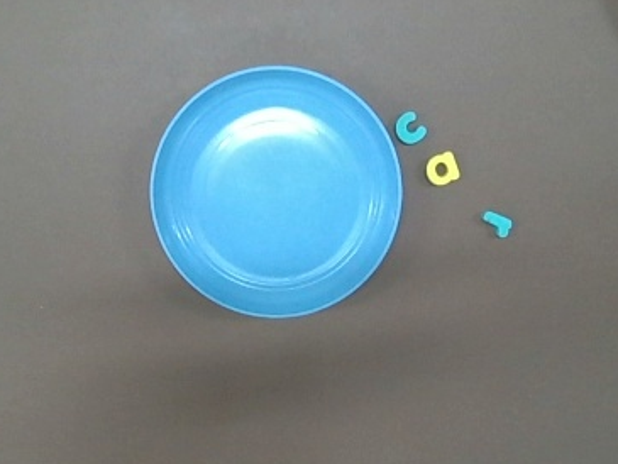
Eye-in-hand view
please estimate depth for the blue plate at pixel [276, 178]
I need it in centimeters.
~53.3 cm
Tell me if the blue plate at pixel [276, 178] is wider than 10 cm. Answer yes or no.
Yes
